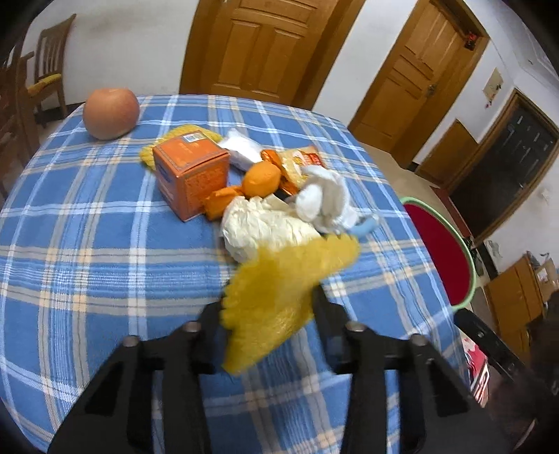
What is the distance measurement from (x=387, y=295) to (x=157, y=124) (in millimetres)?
334

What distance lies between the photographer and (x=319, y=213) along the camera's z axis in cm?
13.6

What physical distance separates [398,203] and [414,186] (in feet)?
6.641

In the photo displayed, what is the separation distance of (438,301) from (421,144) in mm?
2249

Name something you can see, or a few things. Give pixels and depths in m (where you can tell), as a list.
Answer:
- blue checked tablecloth (87, 244)
- snack packet (300, 162)
- orange wrapper (222, 202): 0.151 m
- yellow foam net (280, 297)
- orange box (190, 171): 0.127 m
- round brown fruit (111, 112): 0.155 m

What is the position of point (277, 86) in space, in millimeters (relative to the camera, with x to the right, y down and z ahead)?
(4, -1140, 1416)

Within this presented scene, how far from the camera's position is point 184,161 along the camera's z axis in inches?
5.01

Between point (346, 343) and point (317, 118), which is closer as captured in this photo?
point (346, 343)

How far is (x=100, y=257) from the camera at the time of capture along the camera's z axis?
0.117 meters

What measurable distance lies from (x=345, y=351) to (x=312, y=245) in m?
0.056

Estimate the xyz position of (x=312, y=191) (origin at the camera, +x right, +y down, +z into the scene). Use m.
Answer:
(0.021, -0.024, 0.126)

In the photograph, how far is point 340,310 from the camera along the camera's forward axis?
0.090 m

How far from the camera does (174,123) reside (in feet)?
0.772

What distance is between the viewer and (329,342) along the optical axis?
0.072 meters

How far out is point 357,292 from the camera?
0.172 metres

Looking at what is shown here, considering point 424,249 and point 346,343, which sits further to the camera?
point 424,249

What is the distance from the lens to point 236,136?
192mm

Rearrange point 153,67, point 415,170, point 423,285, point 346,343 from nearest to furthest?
point 346,343 < point 423,285 < point 153,67 < point 415,170
